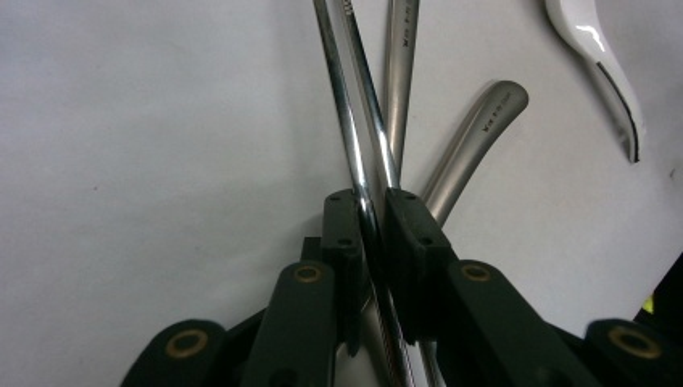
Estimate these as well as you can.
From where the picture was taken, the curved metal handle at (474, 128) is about 0.149 m away.
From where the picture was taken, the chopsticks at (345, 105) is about 0.124 m away.
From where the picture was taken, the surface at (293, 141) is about 0.115 m away.
